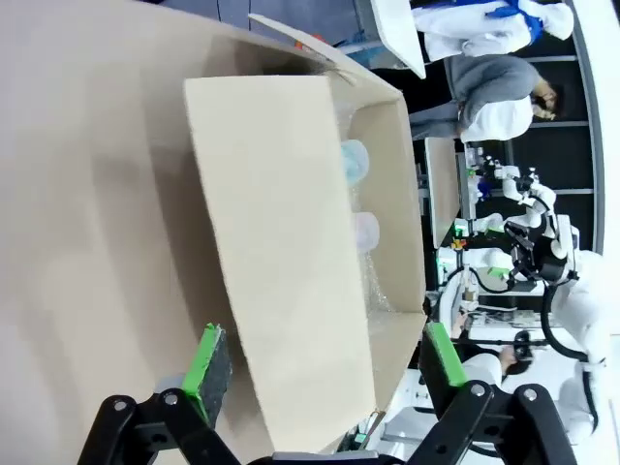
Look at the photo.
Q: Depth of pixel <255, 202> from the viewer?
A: I'd estimate 9.6in.
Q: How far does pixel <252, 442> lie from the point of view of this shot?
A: 12.9in.
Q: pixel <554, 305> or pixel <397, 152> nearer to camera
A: That would be pixel <397, 152>.
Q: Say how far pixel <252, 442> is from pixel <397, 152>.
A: About 17.4in, straight-line.
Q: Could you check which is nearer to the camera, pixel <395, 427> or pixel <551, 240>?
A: It looks like pixel <551, 240> is nearer.
